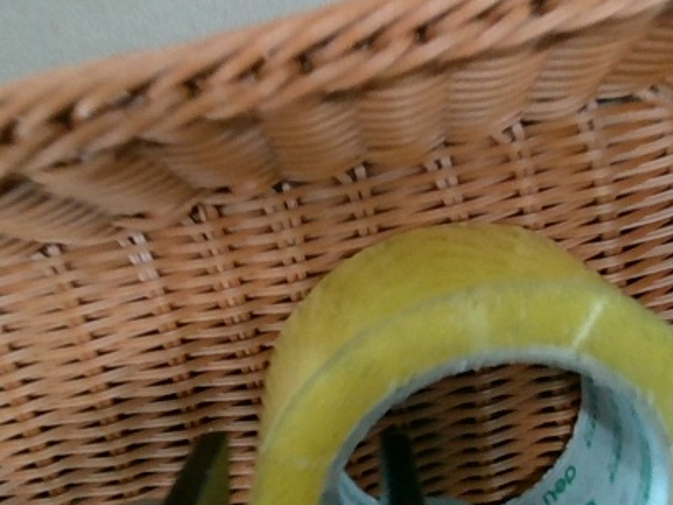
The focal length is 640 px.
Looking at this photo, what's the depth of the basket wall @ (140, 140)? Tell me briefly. Roughly 4.5 inches.
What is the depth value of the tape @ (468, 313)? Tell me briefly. It's roughly 4.9 inches from the lens.
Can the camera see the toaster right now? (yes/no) No.
